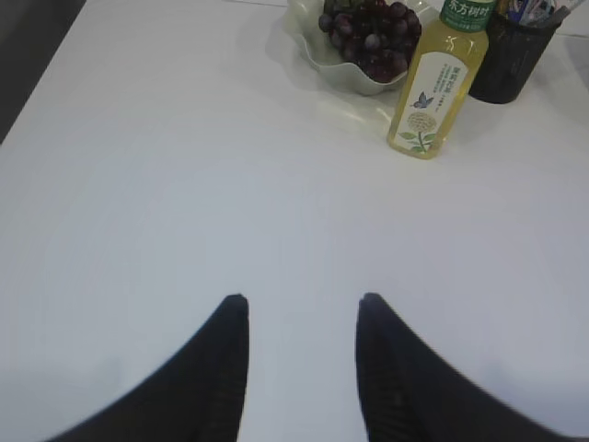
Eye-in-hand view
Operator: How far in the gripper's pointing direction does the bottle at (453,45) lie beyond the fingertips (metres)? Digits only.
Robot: 0.324
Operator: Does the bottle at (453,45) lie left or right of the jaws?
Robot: right
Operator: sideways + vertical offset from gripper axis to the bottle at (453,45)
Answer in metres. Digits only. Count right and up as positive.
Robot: 0.135, 0.060
